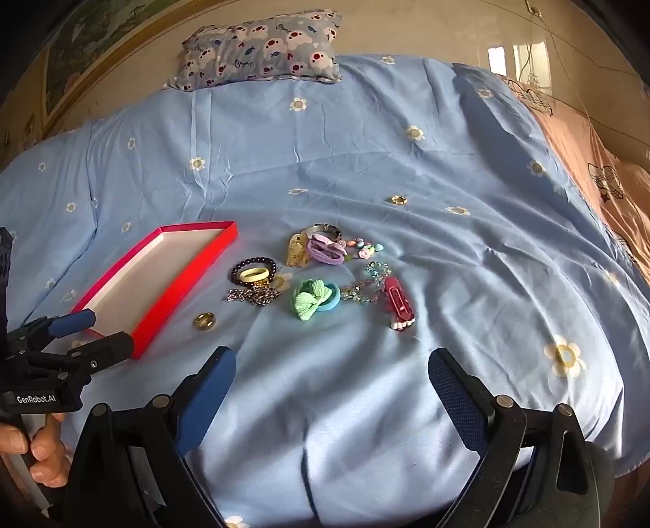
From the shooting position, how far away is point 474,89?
0.486 m

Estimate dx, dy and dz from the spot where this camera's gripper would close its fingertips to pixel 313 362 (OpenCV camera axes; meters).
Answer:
(-0.014, 0.027, 0.052)

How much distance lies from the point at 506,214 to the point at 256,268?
476 millimetres

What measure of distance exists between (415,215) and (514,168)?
0.356 m

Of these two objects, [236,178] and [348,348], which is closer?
[348,348]

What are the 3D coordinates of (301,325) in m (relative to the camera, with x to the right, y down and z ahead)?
(-0.026, 0.042, 0.218)

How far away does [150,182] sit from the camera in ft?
1.934

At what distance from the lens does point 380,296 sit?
243mm

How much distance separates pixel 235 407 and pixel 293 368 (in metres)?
0.053

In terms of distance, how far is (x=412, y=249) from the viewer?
30.1cm

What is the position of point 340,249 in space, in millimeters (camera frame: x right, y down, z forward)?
(12, -35, 297)

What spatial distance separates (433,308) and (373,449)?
0.442ft

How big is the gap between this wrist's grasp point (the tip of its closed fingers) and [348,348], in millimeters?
66

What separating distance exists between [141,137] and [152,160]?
0.376ft

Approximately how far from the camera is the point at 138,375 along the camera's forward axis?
17.5 cm

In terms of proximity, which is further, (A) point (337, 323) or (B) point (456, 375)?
(A) point (337, 323)

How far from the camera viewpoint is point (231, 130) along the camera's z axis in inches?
22.76

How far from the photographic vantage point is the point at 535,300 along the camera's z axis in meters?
0.193

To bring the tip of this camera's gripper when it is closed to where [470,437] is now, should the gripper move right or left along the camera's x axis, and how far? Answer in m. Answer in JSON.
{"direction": "right", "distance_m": 0.047}

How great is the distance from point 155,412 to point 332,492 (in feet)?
0.398

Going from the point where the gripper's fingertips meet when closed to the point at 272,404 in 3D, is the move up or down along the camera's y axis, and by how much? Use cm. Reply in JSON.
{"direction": "down", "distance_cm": 5.2}

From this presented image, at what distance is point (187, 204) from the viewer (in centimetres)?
58.7

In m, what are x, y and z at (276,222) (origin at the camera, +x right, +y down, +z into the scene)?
(-0.091, -0.095, 0.411)

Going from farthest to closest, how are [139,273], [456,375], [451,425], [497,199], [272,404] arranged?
[497,199]
[139,273]
[272,404]
[451,425]
[456,375]

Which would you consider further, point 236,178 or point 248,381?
point 236,178

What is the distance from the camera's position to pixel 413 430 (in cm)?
13.3

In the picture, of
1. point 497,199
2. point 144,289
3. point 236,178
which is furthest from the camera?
point 236,178
